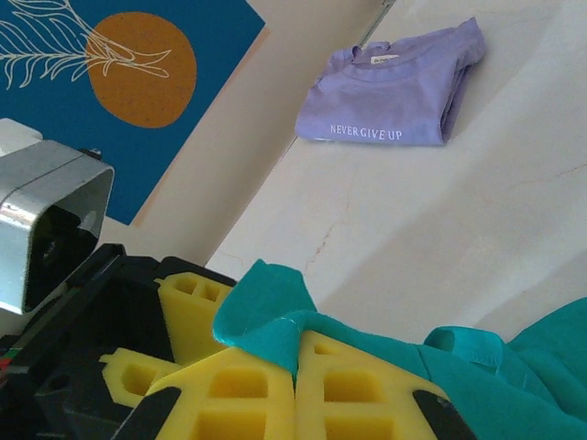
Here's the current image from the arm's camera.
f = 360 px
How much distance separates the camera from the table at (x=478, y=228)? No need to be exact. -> Maybe 35 cm.
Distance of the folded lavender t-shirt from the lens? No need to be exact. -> Roughly 46 cm.
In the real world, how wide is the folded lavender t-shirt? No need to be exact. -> I'd say 24 cm.
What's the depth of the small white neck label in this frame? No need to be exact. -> 50 cm, roughly.
